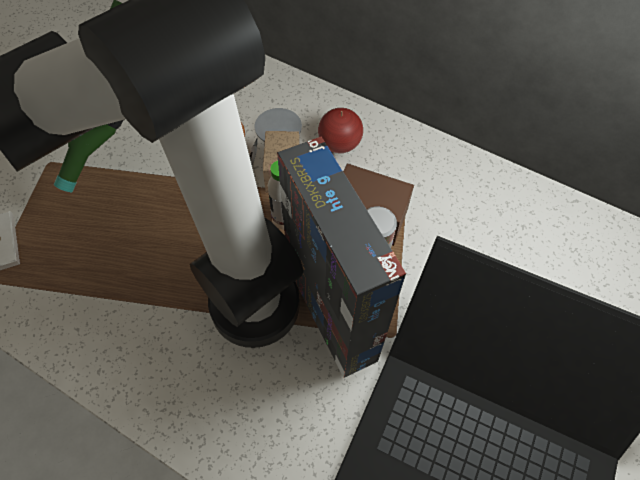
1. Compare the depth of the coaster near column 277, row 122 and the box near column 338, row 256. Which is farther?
I think the coaster.
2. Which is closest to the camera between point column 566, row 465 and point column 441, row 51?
Point column 566, row 465 is closer to the camera.
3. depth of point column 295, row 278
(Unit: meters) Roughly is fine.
0.75 m from the camera.
